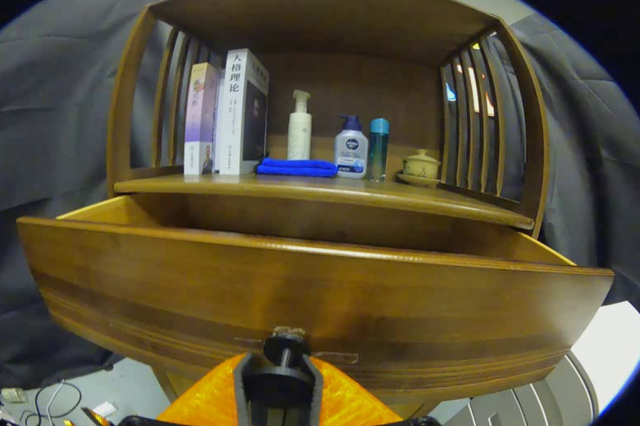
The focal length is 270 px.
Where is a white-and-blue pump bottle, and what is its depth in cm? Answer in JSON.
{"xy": [351, 148], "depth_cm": 43.7}
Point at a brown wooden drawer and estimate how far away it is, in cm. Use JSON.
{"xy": [318, 292], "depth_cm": 13.6}
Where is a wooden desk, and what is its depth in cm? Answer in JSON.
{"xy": [326, 192], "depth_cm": 25.7}
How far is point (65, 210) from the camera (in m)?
0.603
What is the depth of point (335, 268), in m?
0.129
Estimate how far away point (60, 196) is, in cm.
58.0
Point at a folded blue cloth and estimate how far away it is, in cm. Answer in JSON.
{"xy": [295, 166], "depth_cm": 42.2}
